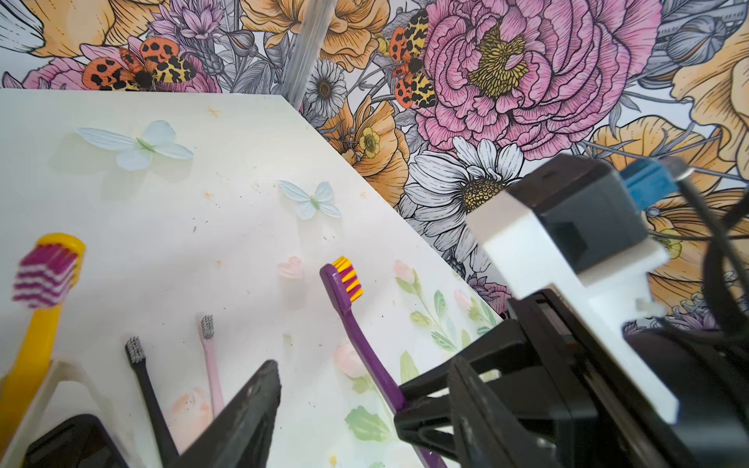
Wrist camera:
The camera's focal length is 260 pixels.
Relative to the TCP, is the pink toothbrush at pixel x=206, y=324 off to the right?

No

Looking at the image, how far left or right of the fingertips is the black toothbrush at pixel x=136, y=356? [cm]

Left by 19.2 centimetres

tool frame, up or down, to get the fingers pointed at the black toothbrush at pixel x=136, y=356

Down

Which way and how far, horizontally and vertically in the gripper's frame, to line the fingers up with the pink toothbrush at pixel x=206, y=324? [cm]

Left by 15.8 centimetres, then down by 11.1 centimetres

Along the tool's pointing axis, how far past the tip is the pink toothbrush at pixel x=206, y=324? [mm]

Approx. 130 millimetres

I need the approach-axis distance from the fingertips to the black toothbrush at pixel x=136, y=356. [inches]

Approx. 3.5 inches

